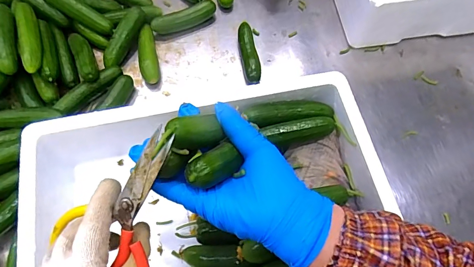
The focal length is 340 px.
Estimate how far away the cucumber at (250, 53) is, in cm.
58.9
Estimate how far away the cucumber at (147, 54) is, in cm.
57.6
